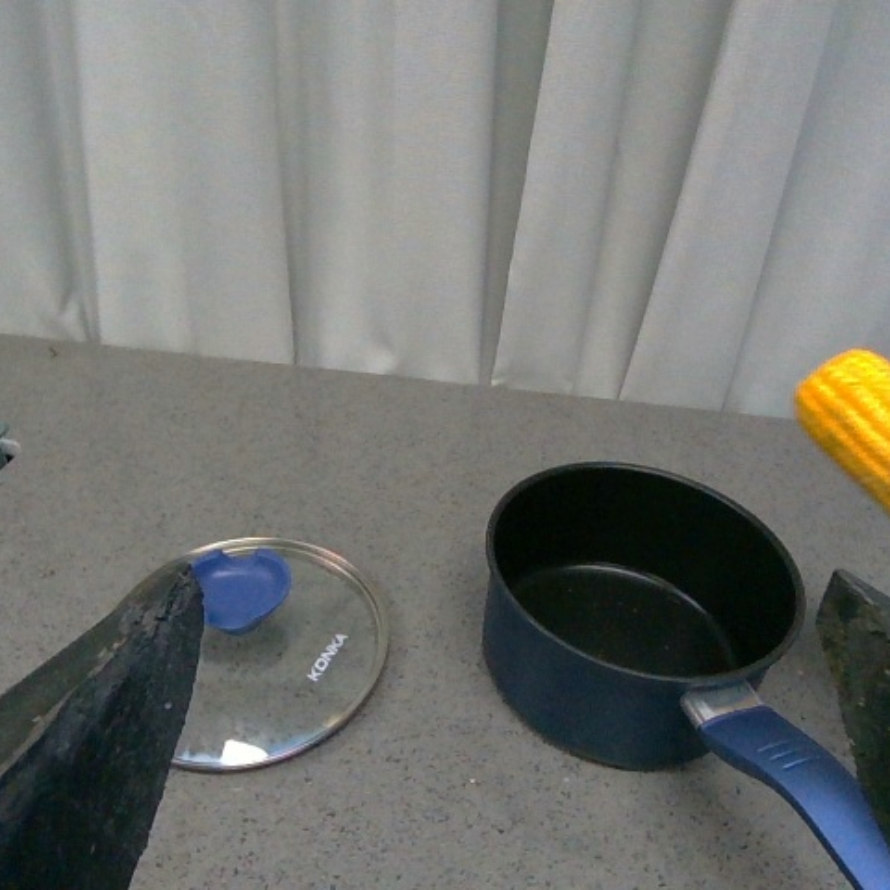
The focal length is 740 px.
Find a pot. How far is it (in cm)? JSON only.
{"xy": [646, 601], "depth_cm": 48.5}
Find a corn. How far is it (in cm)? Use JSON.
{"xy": [889, 434], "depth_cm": 30.2}
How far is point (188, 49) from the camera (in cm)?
58.7
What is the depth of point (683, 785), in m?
0.382
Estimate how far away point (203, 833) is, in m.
0.345
